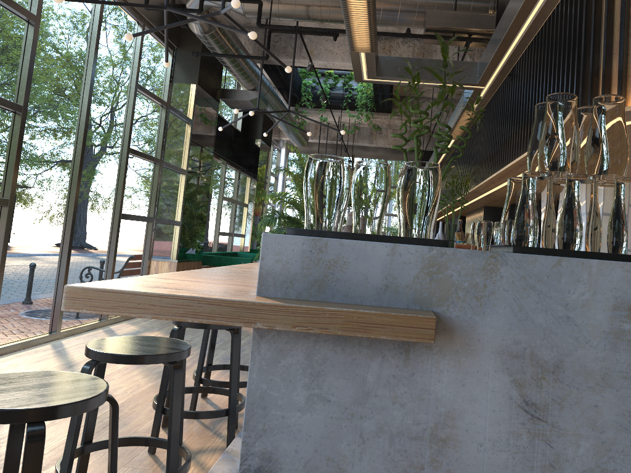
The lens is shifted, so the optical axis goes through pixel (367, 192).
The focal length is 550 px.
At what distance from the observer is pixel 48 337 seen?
5.38m

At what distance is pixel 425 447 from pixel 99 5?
238 inches

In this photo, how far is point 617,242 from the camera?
52.9 inches

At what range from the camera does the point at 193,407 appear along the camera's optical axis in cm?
356

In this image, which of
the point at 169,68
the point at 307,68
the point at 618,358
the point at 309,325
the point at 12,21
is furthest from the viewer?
the point at 169,68

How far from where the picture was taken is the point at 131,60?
671cm

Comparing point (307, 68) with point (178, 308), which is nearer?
point (178, 308)

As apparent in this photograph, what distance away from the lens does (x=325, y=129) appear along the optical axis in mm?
15181

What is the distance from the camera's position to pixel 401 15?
18.5ft

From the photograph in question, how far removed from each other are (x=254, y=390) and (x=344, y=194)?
537mm

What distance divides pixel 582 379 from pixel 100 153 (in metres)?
6.10

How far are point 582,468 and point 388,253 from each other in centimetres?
66

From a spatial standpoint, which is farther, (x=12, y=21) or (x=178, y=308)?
(x=12, y=21)

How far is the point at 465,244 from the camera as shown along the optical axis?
13.5 feet

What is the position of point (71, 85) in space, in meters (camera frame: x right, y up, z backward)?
(-2.99, 1.08, -5.53)

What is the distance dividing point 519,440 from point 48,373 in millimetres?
1462

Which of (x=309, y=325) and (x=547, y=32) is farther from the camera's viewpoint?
(x=547, y=32)

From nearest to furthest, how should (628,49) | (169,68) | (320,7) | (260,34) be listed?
(628,49) < (320,7) < (169,68) < (260,34)

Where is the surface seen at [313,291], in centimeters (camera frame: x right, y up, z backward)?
(-13, -23, -130)

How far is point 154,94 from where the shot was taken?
7.30 m

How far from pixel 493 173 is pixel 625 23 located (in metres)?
3.07

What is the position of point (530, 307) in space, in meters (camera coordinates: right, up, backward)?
(0.38, -0.27, -1.28)

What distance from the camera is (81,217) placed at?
589cm
